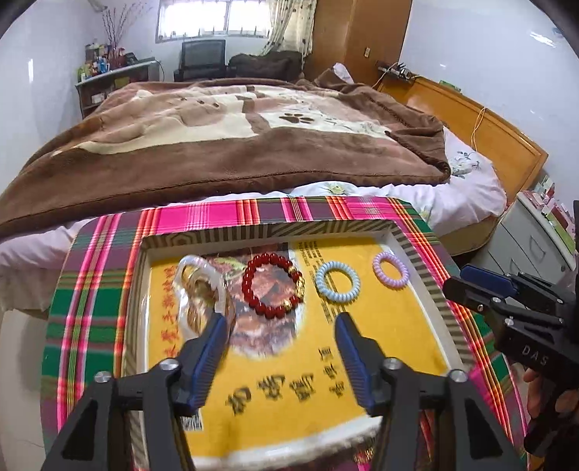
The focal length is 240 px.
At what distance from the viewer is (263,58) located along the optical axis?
176.5 cm

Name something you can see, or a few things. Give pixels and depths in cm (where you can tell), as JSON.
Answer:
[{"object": "plaid cloth", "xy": [91, 294], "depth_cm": 19.8}, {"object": "purple coil band", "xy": [390, 270]}, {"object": "brown blanket", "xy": [215, 139], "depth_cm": 59.3}, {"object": "red bead bracelet", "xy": [272, 285]}, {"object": "blue coil band", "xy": [337, 282]}, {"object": "shallow box tray", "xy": [269, 228], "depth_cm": 27.5}]

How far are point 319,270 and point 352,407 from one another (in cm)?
14.8

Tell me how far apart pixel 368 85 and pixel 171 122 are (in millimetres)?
1716

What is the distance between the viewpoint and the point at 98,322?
178 millimetres

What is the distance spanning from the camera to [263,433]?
0.141 meters

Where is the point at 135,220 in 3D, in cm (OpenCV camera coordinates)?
(-22.0, -2.6, 29.0)

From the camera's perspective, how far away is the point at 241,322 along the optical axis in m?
0.211

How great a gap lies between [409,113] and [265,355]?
139.9cm

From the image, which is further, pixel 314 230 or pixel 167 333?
pixel 314 230

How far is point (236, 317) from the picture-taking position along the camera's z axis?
0.214 metres

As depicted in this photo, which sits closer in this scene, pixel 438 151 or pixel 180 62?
pixel 438 151

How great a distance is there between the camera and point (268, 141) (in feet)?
2.039

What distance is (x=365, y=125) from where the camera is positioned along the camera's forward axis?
99.3 centimetres

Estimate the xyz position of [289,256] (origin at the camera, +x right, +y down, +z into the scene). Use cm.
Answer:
(0.0, 2.5, 28.1)

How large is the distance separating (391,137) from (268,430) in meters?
1.115

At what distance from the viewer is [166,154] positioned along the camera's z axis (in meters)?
0.502

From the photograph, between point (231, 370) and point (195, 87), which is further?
point (195, 87)
